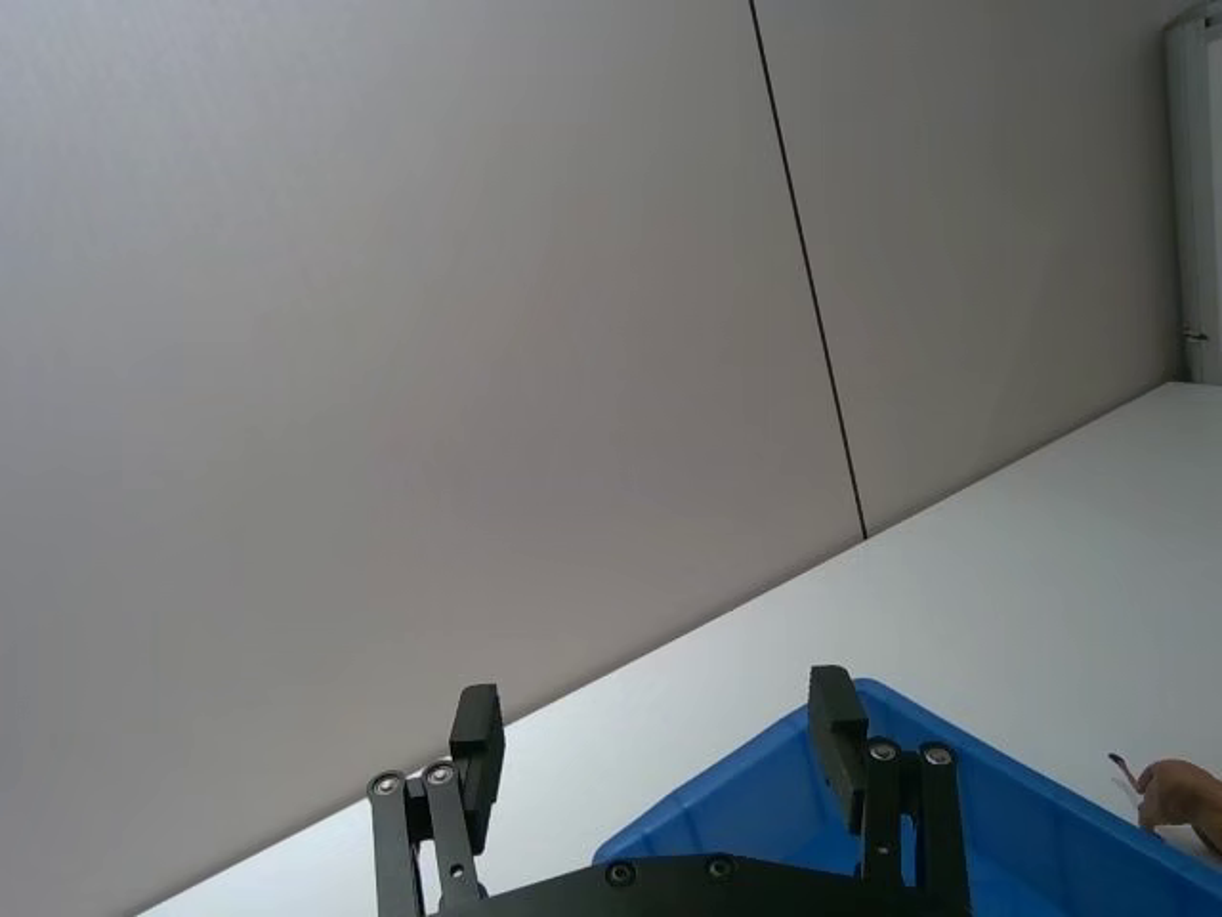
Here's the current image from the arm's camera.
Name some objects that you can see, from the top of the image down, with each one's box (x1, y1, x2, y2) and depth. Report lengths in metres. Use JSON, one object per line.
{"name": "blue plastic bin", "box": [594, 680, 1222, 917], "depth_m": 0.319}
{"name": "brown animal figurine", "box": [1107, 753, 1222, 854], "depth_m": 0.323}

